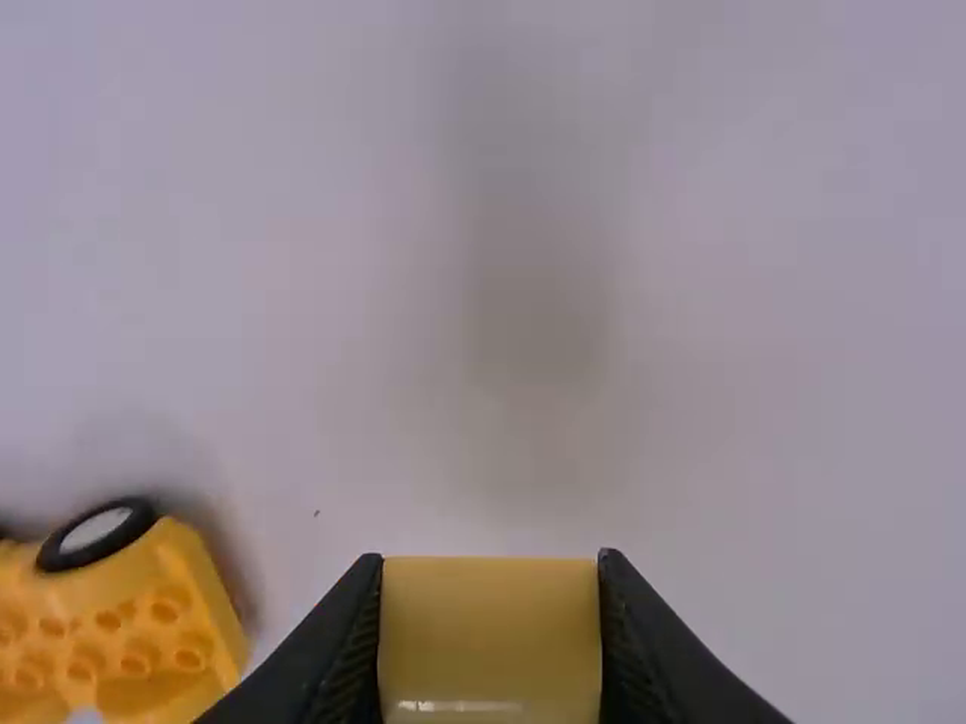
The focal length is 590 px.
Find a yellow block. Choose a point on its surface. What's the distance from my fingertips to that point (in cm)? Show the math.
Where the fingertips would meet: at (489, 585), depth ≈ 9.5 cm
Yellow block: at (488, 640), depth ≈ 8.4 cm
Ahead = object depth − fingertip depth = 8.4 − 9.5 = -1.1 cm
Right of the fingertips ≈ 0.0 cm
Down from the fingertips ≈ 0.4 cm
Distance = √(ahead² + right² + down²) = √((-1.1)² + 0.0² + 0.4²) = 1.2 cm
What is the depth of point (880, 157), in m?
0.13
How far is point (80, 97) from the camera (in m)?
0.13
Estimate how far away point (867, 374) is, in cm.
14.4
